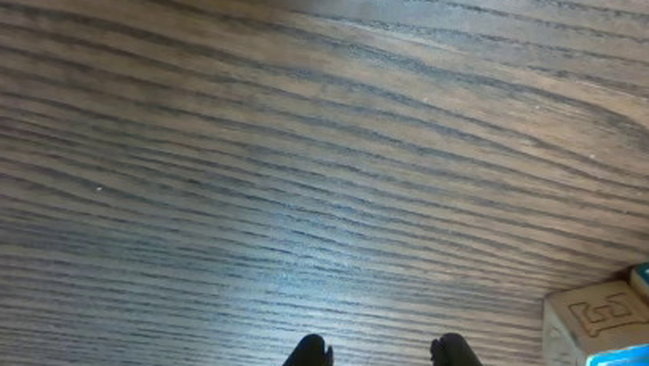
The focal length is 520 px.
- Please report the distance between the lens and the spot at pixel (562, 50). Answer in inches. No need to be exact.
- 5 inches
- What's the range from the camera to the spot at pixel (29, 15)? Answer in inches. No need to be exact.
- 5 inches
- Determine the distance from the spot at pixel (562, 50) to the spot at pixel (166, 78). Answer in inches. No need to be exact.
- 4 inches
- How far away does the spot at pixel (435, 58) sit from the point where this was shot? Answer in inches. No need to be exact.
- 5 inches
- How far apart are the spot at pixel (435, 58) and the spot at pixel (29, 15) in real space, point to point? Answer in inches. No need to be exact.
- 4 inches
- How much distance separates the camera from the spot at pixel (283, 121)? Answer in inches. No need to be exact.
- 6 inches
